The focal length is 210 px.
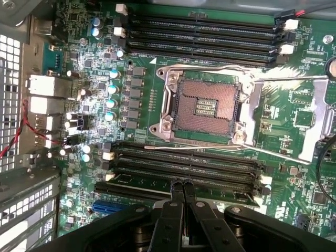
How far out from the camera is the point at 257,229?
8.9cm

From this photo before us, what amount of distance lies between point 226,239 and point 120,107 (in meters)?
0.162

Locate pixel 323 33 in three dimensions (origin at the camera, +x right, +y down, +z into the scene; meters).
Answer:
(0.139, -0.084, 0.182)

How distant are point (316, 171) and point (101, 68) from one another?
22.2 cm

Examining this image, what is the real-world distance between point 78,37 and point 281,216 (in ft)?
0.880

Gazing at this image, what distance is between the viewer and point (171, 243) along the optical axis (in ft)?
0.235

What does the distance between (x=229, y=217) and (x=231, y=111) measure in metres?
0.116

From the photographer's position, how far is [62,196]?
22.4cm

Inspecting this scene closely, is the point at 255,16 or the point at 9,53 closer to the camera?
the point at 9,53

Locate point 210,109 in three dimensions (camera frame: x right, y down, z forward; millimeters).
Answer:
(41, -18, 198)

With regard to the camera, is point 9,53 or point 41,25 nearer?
point 9,53

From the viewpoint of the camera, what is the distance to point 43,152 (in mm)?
211

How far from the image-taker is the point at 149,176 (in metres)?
0.207

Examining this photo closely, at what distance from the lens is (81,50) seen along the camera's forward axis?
0.679 feet

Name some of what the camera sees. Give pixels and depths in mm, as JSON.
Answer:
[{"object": "thin green strip", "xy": [153, 182], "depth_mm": 197}, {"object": "open CPU socket", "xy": [204, 105], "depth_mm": 198}]

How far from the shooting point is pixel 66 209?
22.5 cm

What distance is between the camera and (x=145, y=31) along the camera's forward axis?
0.643ft
